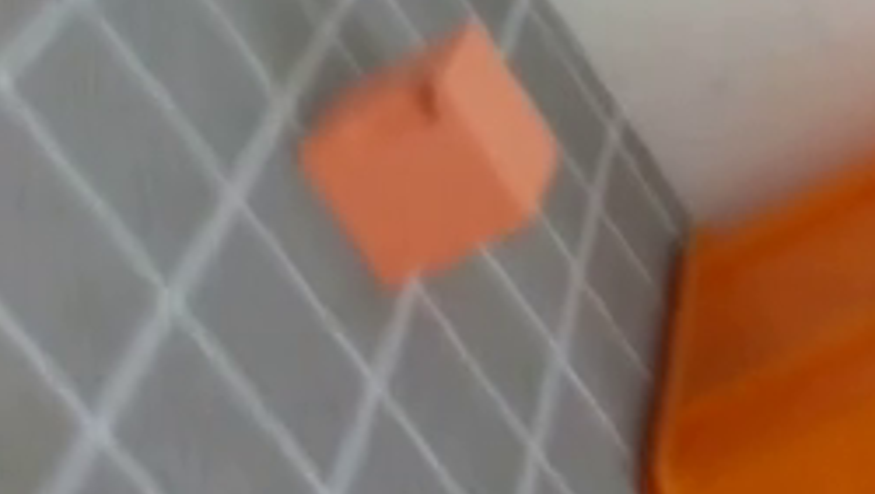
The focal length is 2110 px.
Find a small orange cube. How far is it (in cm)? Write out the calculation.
Pixel: (432, 159)
Opposite edges: (335, 212), (531, 105)
Apparent size = √((531 − 335)² + (212 − 105)²) = 223 px
Actual size ≈ 4.9 cm
Distance from the camera = focal length × actual size / apparent size = 2110 × 4.9 / 223 = 46.4 cm
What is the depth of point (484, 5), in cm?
58.4
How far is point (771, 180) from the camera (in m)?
0.653
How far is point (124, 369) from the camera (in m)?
0.349
